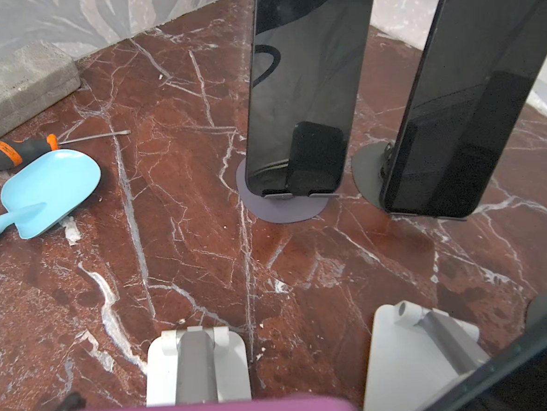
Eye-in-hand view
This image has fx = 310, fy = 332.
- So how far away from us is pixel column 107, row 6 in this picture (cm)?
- Close to 44.7 cm.
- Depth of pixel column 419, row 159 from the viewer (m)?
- Roughly 0.267 m.
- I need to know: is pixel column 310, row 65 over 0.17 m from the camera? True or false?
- True.
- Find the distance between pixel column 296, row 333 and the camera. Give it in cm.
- That's 23.1 cm.
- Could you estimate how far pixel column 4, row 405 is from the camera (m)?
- It's 0.164 m away.
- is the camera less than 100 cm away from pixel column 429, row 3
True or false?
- True.
